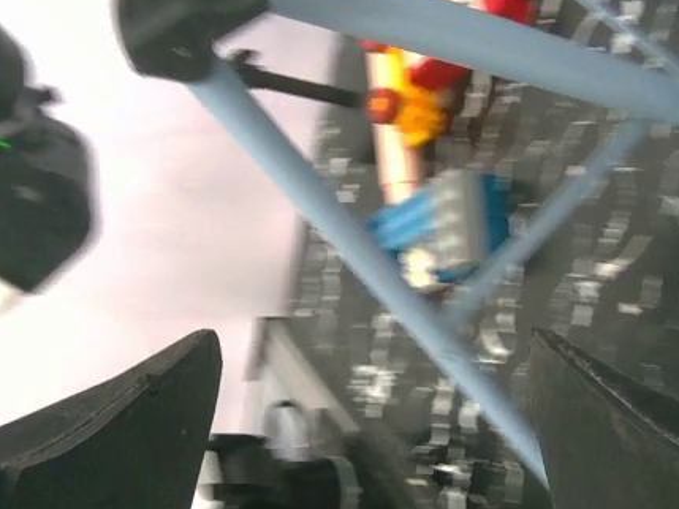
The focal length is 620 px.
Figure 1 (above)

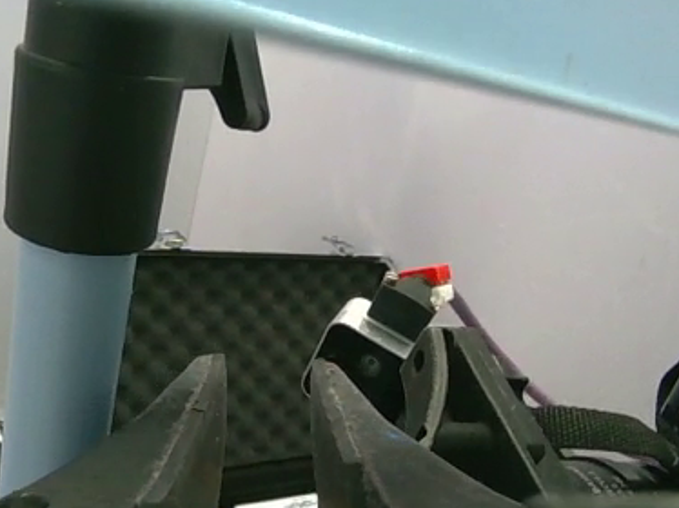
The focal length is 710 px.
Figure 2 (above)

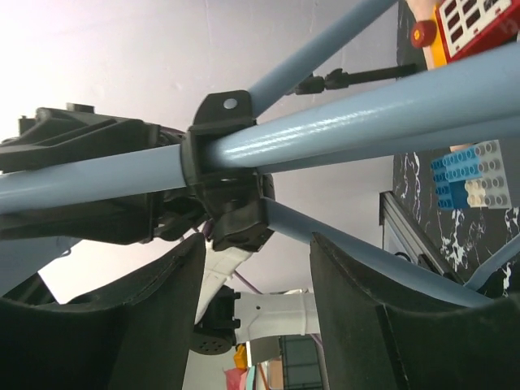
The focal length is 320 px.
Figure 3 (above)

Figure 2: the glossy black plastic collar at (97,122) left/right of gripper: left
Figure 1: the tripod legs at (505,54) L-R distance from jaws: right by 4 centimeters
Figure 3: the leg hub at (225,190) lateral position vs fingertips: left by 1 centimeter
